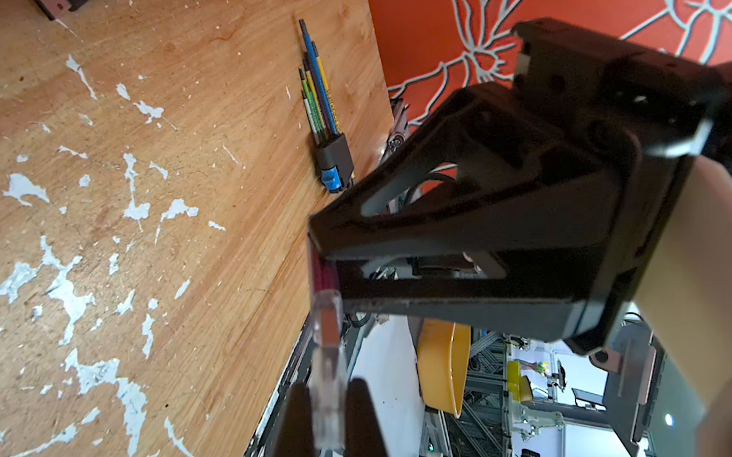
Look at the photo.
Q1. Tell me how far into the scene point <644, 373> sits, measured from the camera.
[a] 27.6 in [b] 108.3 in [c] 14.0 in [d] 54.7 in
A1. a

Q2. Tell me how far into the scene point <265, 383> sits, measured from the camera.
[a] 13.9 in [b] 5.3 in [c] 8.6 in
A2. a

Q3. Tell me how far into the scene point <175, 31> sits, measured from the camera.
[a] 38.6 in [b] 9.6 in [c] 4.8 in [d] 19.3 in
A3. b

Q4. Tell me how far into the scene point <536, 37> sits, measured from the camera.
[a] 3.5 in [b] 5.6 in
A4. b

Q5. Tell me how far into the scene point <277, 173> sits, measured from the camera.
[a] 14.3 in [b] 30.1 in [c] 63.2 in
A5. a

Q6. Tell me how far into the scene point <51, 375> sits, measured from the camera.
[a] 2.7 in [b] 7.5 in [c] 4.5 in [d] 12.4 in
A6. b

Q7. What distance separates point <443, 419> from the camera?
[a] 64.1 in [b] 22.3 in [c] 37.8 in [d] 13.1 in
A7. c

